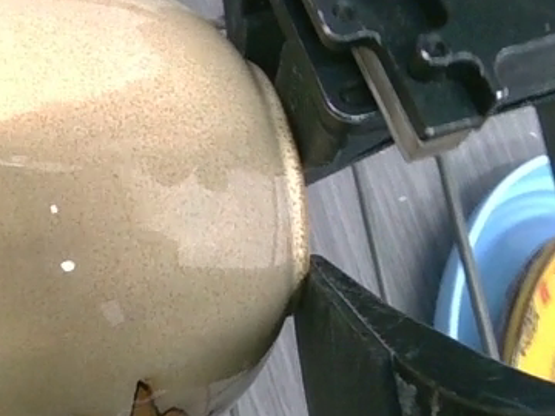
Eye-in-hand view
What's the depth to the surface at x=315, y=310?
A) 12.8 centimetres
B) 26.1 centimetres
A)
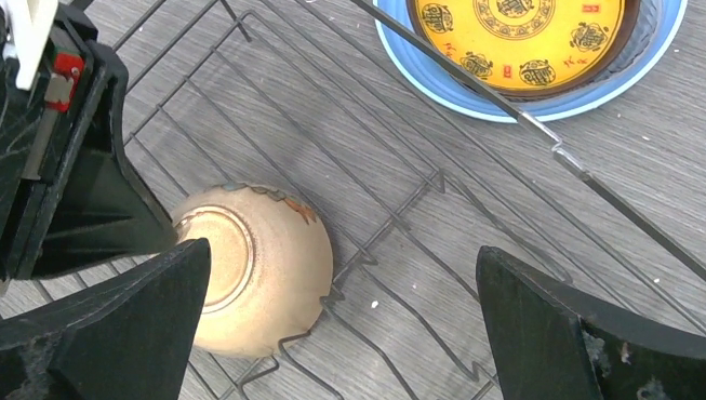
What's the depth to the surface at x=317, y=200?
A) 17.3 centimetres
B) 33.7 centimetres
B)
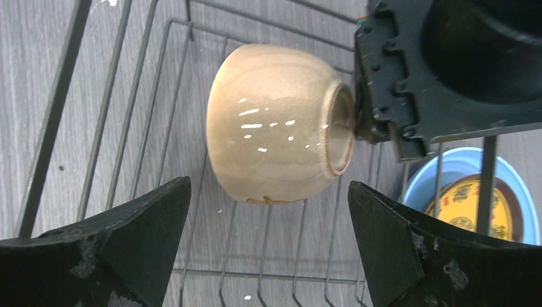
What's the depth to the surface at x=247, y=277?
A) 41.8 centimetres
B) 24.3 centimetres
B)
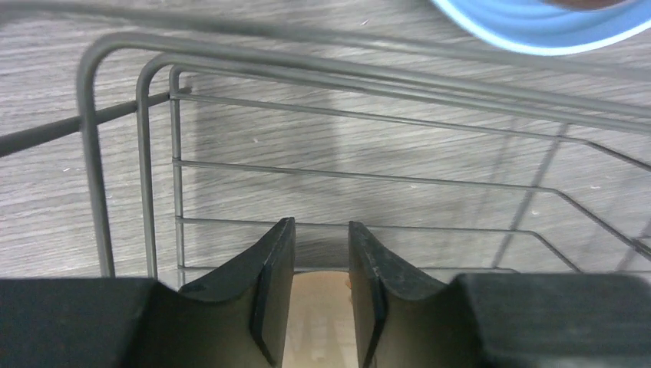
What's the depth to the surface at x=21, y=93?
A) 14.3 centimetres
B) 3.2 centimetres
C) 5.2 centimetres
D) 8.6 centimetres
A)
